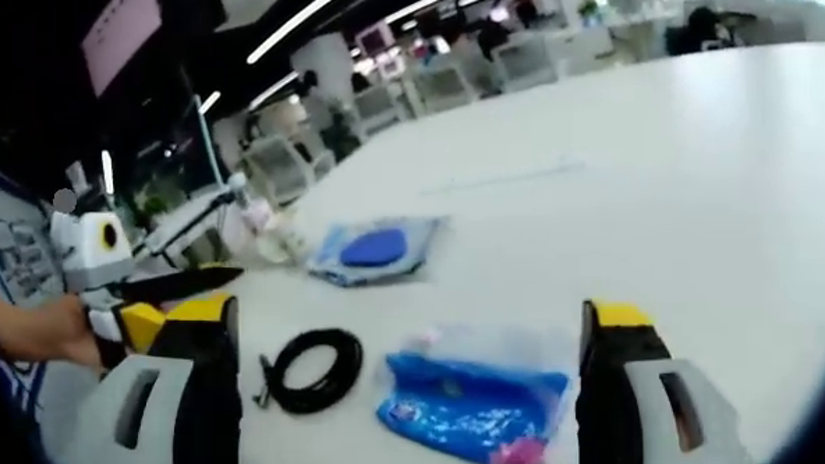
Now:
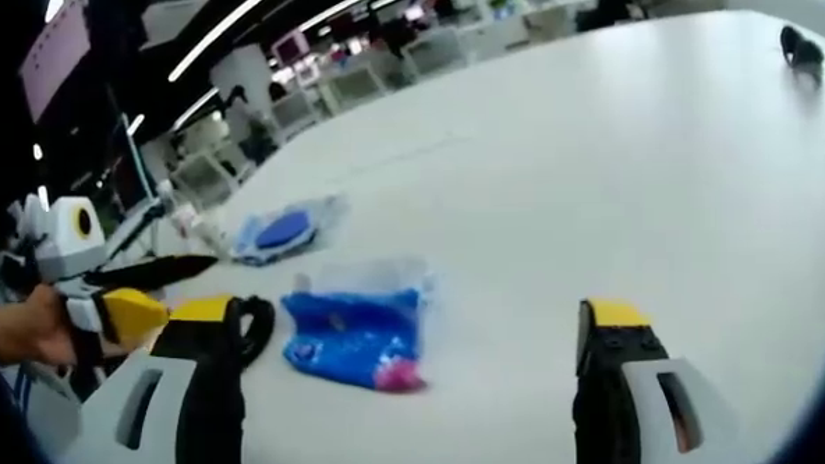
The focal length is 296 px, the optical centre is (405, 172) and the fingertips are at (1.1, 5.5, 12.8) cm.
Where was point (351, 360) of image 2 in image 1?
[464, 432]
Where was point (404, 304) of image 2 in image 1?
[544, 385]
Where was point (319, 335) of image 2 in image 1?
[424, 396]
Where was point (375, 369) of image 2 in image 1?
[493, 448]
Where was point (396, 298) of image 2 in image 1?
[536, 379]
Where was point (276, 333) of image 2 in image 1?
[366, 381]
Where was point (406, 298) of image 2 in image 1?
[548, 381]
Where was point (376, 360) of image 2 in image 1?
[496, 438]
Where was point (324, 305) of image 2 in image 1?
[441, 372]
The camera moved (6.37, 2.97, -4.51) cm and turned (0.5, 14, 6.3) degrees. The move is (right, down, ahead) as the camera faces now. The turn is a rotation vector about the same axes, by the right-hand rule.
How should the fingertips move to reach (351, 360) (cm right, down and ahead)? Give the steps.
Same point in image 1: (464, 432)
Lens distortion: too large to triangulate
Estimated depth ≈ 18.6 cm
Right of the camera ≈ -4.0 cm
Down from the camera ≈ 14.1 cm
From the fingertips = (right, down, depth) − fingertips = (-4.0, 14.1, 18.6) − (1.1, 5.5, 12.8) = (-5.1, 8.6, 5.8) cm
Between the fingers? no
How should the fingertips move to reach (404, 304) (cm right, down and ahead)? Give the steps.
Same point in image 1: (544, 385)
Lens distortion: too large to triangulate
Estimated depth ≈ 18.7 cm
Right of the camera ≈ 0.0 cm
Down from the camera ≈ 9.0 cm
From the fingertips = (right, down, depth) − fingertips = (0.0, 9.0, 18.7) − (1.1, 5.5, 12.8) = (-1.1, 3.5, 5.9) cm
Between the fingers? no
